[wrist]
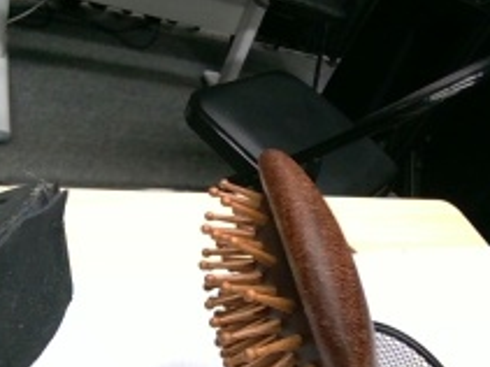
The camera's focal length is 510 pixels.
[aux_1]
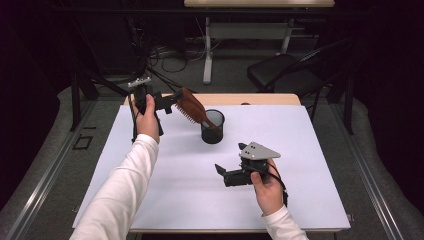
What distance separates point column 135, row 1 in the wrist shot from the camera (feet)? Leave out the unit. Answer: 5.2
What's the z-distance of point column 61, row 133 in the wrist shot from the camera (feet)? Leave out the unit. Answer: 4.7
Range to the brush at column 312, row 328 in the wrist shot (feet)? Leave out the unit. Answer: 0.4
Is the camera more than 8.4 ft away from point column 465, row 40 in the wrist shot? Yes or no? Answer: no
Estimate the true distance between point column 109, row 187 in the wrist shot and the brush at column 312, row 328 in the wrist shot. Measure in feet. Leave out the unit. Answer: 4.2
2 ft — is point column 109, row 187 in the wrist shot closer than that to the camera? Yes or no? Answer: no
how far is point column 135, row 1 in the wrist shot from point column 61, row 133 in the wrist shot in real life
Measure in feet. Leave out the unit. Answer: 1.6
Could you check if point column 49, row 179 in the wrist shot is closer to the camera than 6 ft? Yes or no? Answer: yes
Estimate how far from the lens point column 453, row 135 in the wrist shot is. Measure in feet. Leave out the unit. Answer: 4.7
